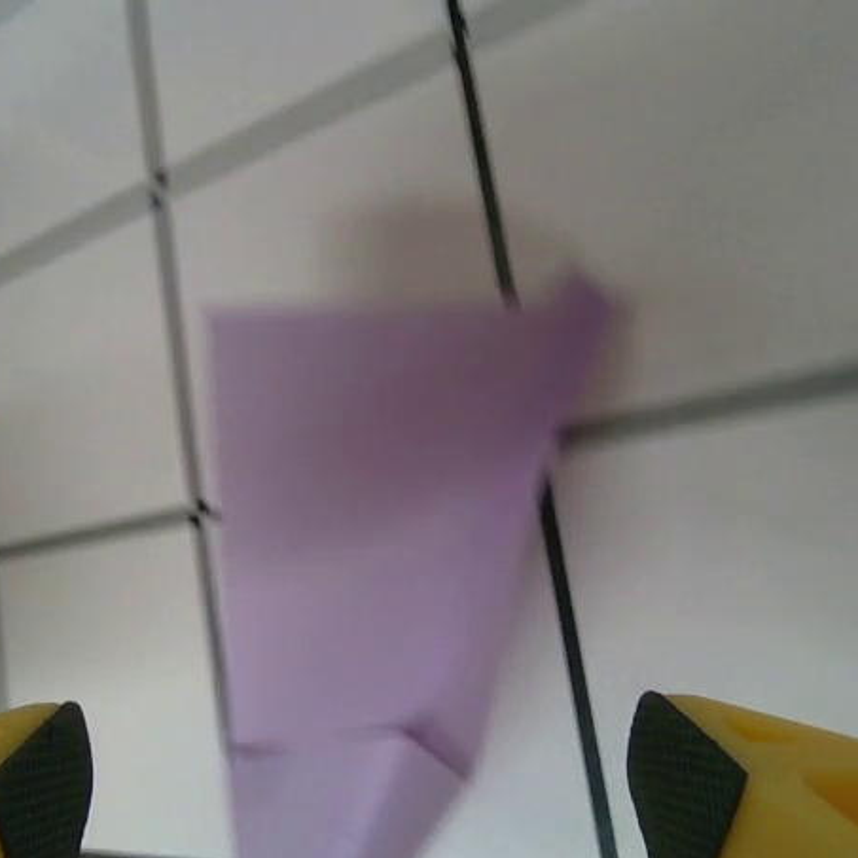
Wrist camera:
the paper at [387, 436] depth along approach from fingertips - 9.9 cm.
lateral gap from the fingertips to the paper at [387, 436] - Right 0.9 cm.
